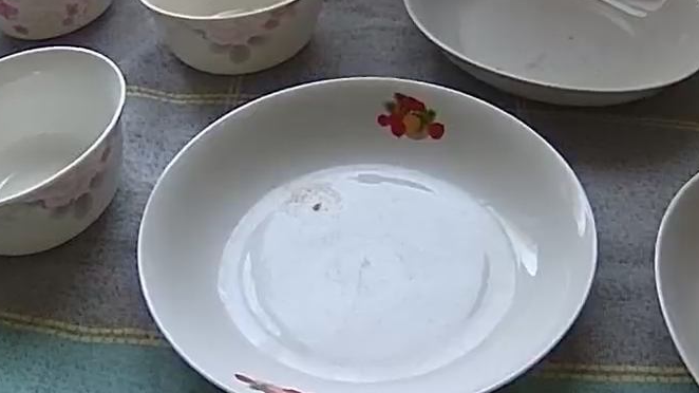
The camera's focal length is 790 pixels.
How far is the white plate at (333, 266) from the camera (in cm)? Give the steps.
Real size ~ 18.0 cm
Opposite edges: (138, 249), (596, 249)
Apparent size = 596 - 138 = 458 px
Depth = focal length * real size / apparent size = 790 * 18.0 / 458 = 31.0 cm
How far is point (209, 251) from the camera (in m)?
0.329
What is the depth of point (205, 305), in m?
0.307
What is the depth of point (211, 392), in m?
0.299
